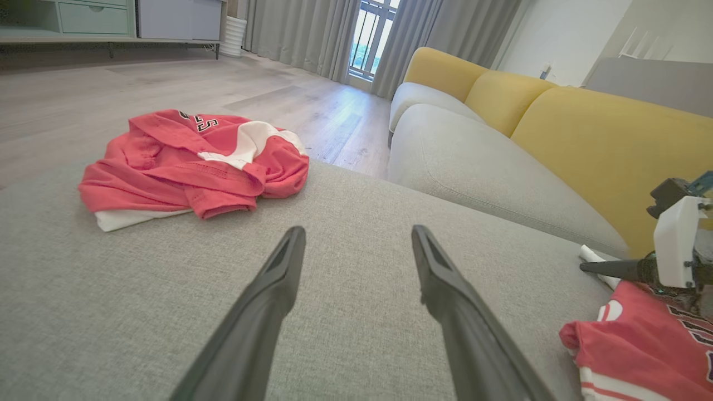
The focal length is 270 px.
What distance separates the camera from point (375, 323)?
0.191 m

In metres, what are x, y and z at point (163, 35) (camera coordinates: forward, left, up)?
(1.783, 1.314, 1.210)

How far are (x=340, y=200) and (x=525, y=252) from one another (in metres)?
0.240

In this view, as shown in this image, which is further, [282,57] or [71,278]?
[282,57]

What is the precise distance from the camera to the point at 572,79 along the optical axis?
162.1 centimetres

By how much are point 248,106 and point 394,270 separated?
1723mm

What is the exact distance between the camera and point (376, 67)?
3411 millimetres

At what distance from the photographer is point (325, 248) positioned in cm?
23.9

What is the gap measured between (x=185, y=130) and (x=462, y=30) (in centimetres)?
364.2

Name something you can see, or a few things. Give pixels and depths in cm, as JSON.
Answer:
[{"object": "yellow backrest", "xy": [585, 128], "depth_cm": 98.3}]

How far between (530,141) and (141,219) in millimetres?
1542

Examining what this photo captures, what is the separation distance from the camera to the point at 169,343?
5.80 inches

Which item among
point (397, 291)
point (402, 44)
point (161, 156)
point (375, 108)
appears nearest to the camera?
point (397, 291)

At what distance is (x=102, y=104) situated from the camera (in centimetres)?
113.9

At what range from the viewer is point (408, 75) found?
8.472ft

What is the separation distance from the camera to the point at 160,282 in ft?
0.573

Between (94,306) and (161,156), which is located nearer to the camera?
(94,306)

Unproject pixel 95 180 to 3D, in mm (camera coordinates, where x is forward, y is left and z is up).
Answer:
(205, 205, 26)
